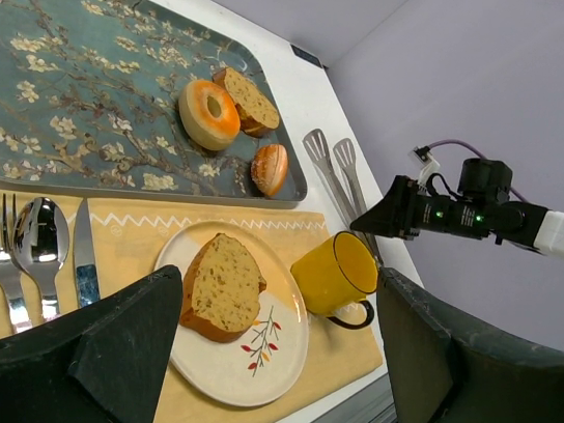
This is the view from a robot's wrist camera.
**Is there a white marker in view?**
No.

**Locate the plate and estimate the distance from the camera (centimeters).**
(253, 366), 41.7 cm

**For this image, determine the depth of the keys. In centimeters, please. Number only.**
No keys in this image.

